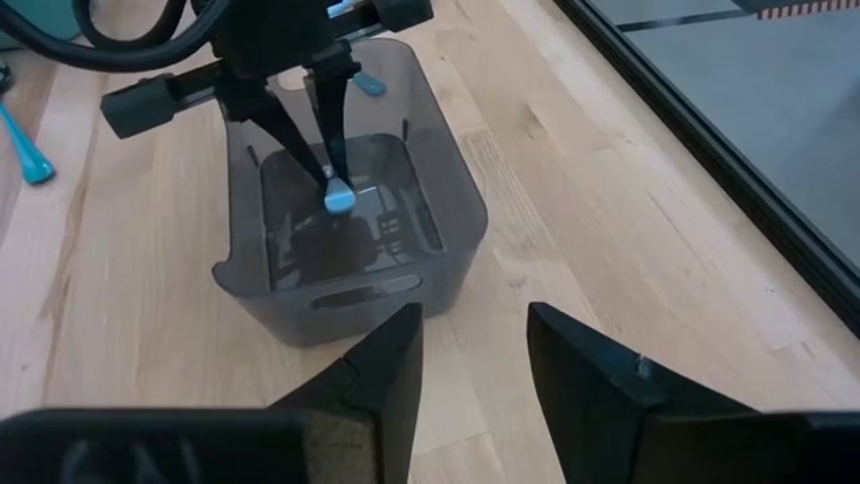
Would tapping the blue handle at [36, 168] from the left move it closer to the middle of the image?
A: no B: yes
B
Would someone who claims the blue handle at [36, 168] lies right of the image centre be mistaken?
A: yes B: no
A
